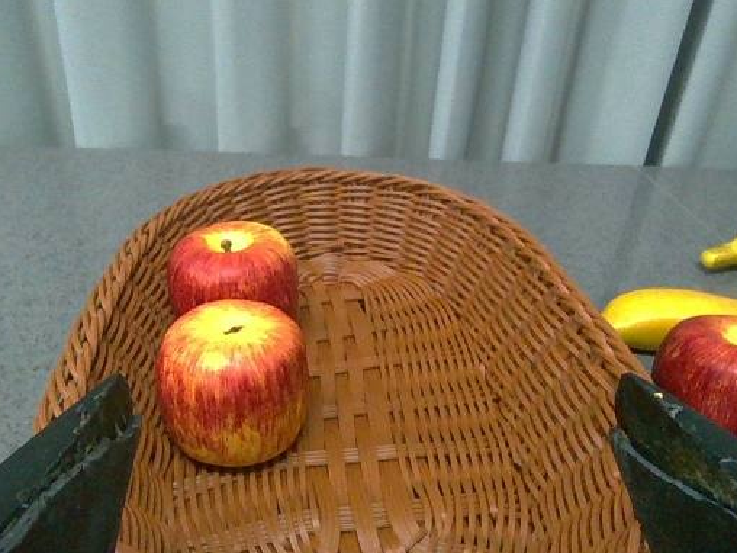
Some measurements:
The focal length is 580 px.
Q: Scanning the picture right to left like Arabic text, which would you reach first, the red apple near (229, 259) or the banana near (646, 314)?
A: The banana.
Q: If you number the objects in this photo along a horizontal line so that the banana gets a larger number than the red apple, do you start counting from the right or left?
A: Left.
